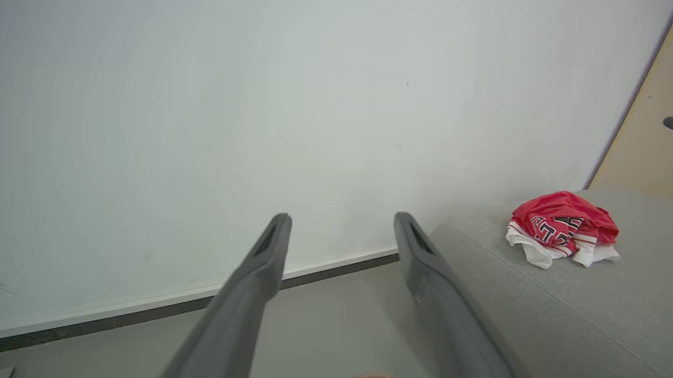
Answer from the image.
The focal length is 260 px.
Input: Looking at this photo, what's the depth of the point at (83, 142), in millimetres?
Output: Depth: 417 millimetres.
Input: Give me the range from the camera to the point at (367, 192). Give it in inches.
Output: Approximately 29.2 inches.
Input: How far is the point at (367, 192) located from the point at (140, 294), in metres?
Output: It comes to 0.622 metres.
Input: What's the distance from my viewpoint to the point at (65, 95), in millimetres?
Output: Roughly 381 millimetres from the viewpoint.
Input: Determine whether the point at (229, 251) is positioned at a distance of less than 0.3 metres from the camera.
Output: no
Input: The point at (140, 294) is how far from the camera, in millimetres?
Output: Its depth is about 585 millimetres.
